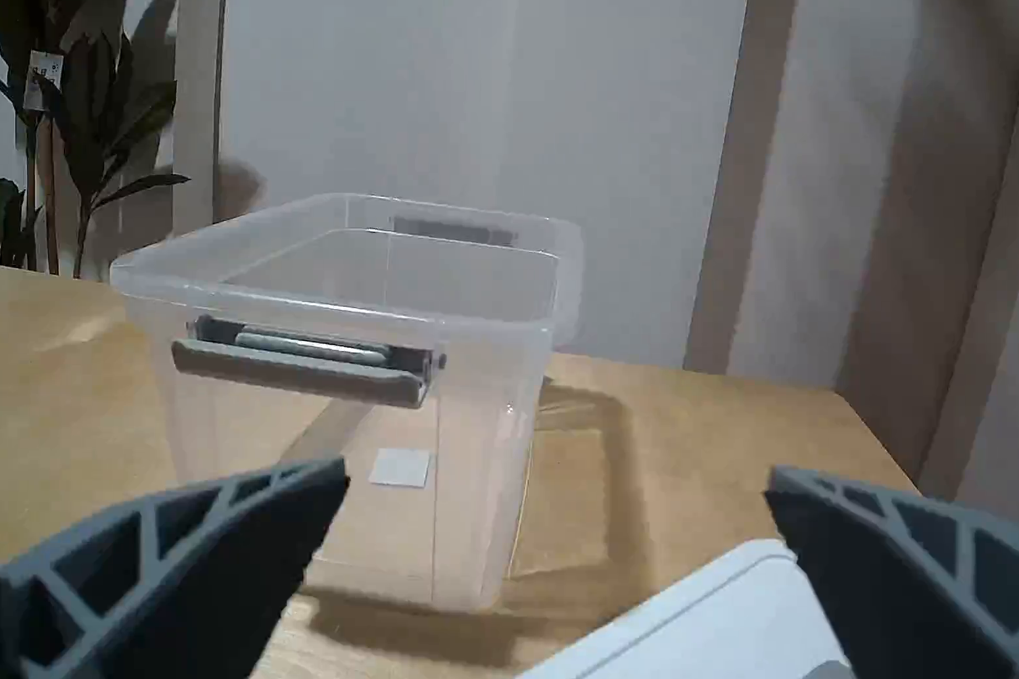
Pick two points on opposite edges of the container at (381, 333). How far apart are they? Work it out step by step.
Real size ≈ 16.5 cm
Opposite edges: (156, 370), (534, 418)
Size in the image = √((534 − 156)² + (418 − 370)²) = 381 px
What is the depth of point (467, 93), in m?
1.60
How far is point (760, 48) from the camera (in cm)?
157.3
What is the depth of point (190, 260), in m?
0.30
